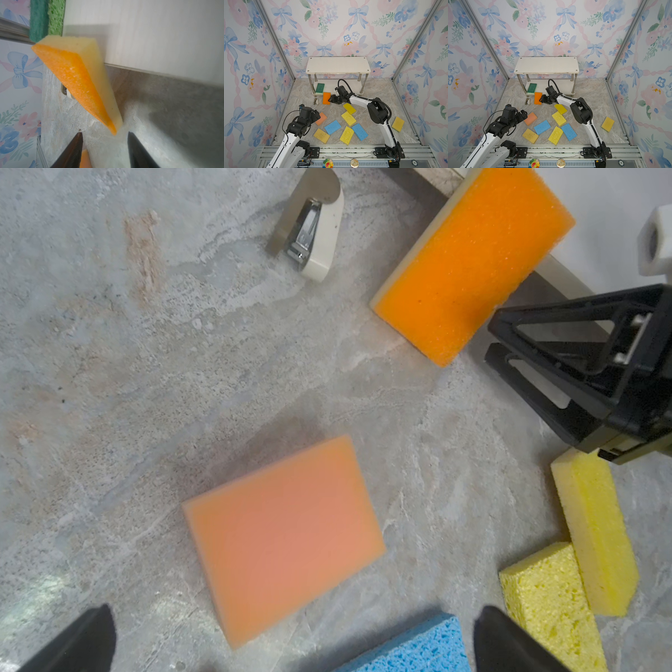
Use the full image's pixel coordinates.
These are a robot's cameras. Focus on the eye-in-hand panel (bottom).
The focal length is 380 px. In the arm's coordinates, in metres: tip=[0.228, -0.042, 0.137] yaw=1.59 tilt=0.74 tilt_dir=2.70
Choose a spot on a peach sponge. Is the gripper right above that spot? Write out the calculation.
Peach sponge: at (282, 538)
Spot straight below the gripper: (212, 560)
Error right in the picture: about 0.036 m
Error up in the picture: about 0.008 m
Picture right, in the arm's axes = (cos(yaw), sin(yaw)) = (cos(1.59), sin(1.59)) = (-0.019, 1.000)
Picture up, in the arm's axes = (-sin(yaw), cos(yaw)) = (-1.000, -0.019)
Move = error right * picture right + error up * picture up = 0.036 * (-0.019, 1.000) + 0.008 * (-1.000, -0.019) = (-0.009, 0.036) m
Goal = tip + move = (0.228, -0.042) + (-0.009, 0.036) = (0.219, -0.006) m
Length of the move = sqrt((-0.009)^2 + 0.036^2) = 0.037 m
Lined up (within 0.02 m)? 0.037 >= 0.02, so no
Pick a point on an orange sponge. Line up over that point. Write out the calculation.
Orange sponge: at (471, 248)
Spot straight below the gripper: (212, 560)
Error right in the picture: about 0.153 m
Error up in the picture: about 0.175 m
Picture right, in the arm's axes = (cos(yaw), sin(yaw)) = (cos(1.59), sin(1.59)) = (-0.019, 1.000)
Picture up, in the arm's axes = (-sin(yaw), cos(yaw)) = (-1.000, -0.019)
Move = error right * picture right + error up * picture up = 0.153 * (-0.019, 1.000) + 0.175 * (-1.000, -0.019) = (-0.178, 0.150) m
Goal = tip + move = (0.228, -0.042) + (-0.178, 0.150) = (0.050, 0.108) m
Length of the move = sqrt((-0.178)^2 + 0.150^2) = 0.233 m
Already lined up (within 0.02 m)? 0.233 >= 0.02, so no
